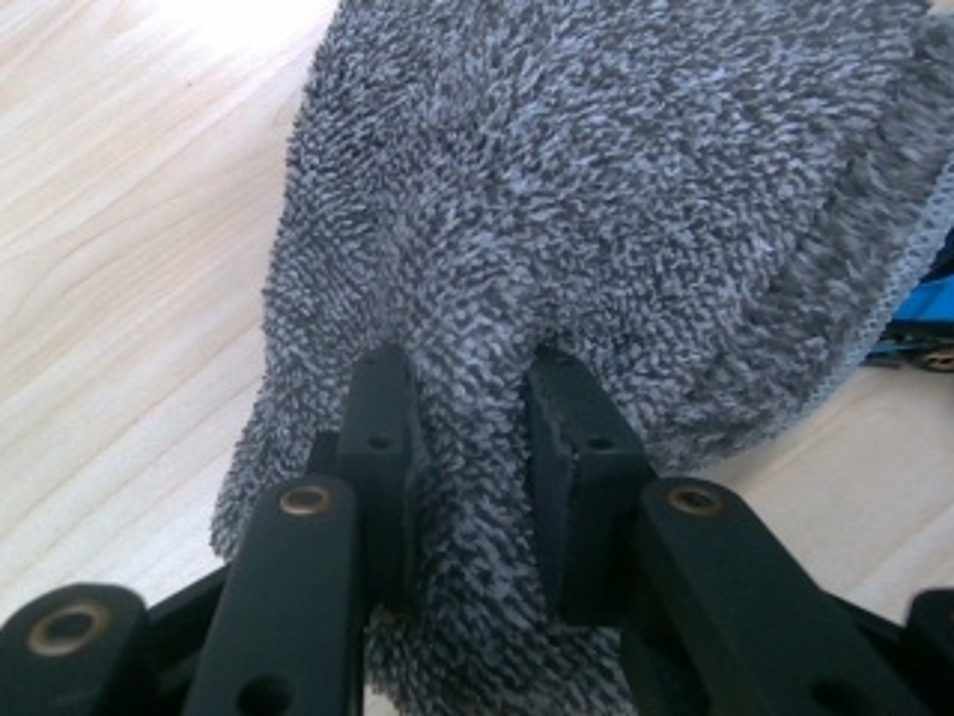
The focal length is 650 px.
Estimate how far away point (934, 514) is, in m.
0.147
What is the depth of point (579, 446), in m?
0.074
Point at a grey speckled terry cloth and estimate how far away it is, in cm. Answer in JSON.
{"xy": [645, 183], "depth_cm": 9.8}
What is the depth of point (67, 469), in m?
0.169
